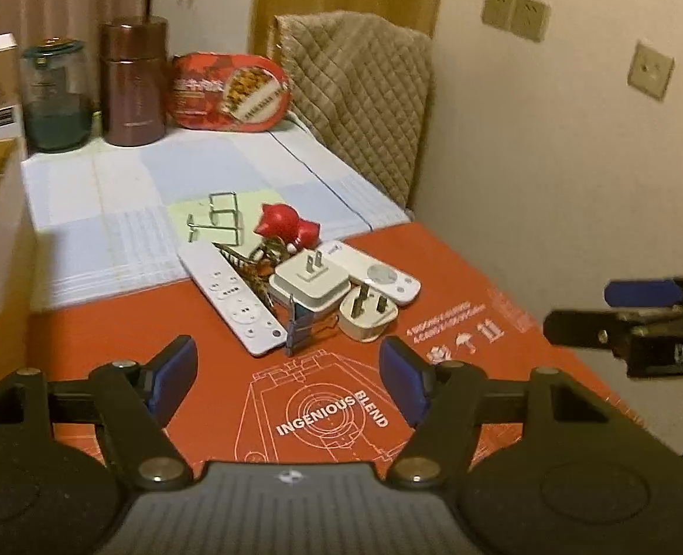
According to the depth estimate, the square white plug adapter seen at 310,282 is 40.1 cm from the camera.
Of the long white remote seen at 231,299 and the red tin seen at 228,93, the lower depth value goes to the long white remote.
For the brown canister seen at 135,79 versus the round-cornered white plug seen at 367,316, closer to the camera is the round-cornered white plug.
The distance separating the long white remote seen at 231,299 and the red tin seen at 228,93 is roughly 42.6 cm.
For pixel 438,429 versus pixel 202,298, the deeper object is pixel 202,298.
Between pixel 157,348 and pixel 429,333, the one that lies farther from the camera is pixel 429,333.
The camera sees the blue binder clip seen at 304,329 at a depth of 36.1 cm.
